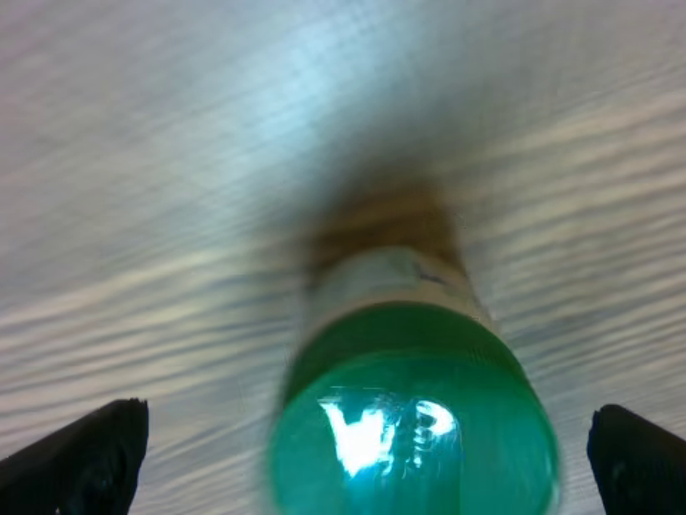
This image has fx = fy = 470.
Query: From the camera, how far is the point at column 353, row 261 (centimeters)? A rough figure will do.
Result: 17
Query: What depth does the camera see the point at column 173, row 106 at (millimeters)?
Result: 159
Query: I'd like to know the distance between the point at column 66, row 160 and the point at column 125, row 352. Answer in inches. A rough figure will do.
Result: 3
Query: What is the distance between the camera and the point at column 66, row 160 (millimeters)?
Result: 166
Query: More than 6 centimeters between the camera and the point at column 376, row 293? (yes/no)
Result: yes
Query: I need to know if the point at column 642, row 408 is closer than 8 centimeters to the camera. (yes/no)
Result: no
